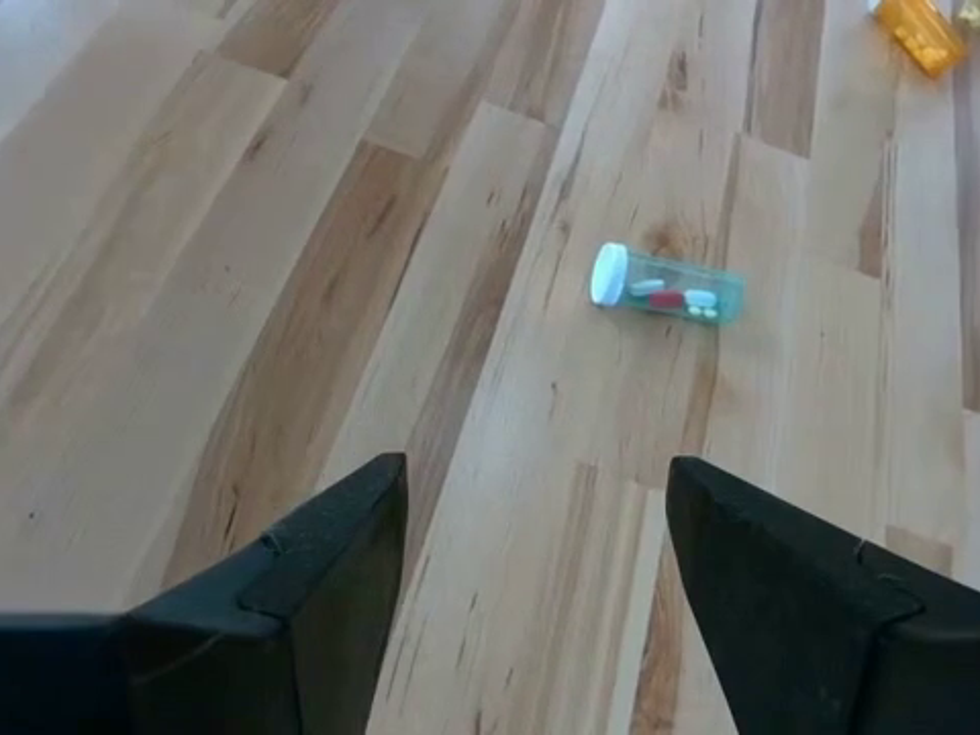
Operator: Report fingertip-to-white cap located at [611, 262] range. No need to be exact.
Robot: Approx. 189 mm
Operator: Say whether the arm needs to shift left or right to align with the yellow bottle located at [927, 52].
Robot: Right
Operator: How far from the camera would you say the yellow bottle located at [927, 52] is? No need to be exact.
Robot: Approx. 397 mm
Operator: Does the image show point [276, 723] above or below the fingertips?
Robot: Below
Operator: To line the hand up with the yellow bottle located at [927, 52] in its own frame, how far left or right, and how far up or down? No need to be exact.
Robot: Right 254 mm / up 103 mm
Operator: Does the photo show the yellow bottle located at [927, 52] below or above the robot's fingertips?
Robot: Above
